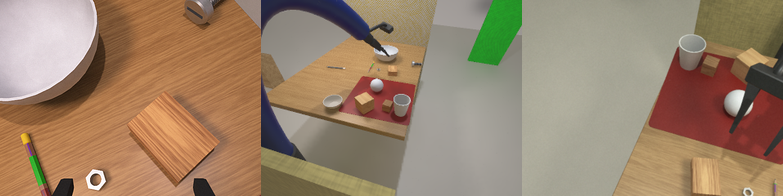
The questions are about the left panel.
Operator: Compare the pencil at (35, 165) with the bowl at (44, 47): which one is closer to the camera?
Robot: It looks like the pencil is nearer.
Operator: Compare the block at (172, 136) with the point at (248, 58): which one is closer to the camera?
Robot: It looks like the block at (172, 136) is nearer.
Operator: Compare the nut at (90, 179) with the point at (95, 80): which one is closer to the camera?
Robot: It looks like the nut at (90, 179) is nearer.
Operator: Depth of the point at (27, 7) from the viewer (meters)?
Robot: About 0.323m from the camera.
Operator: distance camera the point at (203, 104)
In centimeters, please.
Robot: About 27.2cm from the camera.
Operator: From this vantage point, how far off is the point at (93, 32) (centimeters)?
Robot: 24.7cm, roughly.
